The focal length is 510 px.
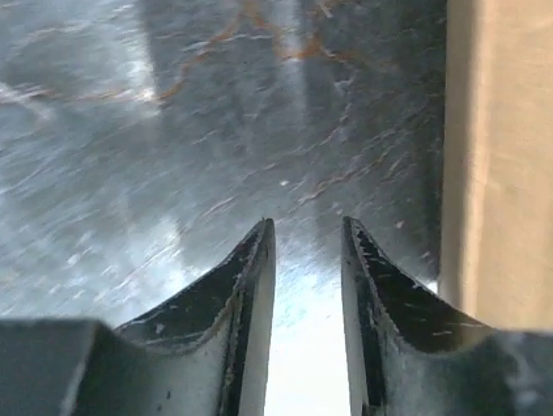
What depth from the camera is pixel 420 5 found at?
17.8 cm

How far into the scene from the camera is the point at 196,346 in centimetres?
6.5

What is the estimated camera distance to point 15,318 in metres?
0.15

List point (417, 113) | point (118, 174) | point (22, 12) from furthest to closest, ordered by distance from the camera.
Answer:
point (417, 113) → point (118, 174) → point (22, 12)

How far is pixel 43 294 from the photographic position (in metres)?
0.15

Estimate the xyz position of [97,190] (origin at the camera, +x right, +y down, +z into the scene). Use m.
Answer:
(-0.049, -0.005, 0.145)

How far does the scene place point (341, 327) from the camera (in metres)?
0.21

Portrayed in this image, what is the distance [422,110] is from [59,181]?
0.433 feet

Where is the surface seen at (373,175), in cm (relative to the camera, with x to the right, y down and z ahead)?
(3.7, -1.2, 19.5)

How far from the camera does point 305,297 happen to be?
0.20m

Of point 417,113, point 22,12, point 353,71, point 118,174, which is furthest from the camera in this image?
point 417,113

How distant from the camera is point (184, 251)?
16.6 cm

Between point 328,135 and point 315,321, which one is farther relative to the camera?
point 315,321

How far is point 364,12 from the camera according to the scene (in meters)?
0.17

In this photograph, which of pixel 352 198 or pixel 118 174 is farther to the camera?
pixel 352 198

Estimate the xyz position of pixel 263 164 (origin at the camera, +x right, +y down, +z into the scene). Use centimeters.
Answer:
(-0.4, -1.5, 16.9)

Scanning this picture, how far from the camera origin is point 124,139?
0.14 meters

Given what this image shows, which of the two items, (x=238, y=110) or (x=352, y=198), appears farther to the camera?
(x=352, y=198)

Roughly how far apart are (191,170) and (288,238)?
46 millimetres

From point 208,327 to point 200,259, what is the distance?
0.305ft

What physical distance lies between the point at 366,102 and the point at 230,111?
54 millimetres

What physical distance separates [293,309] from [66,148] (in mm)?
102
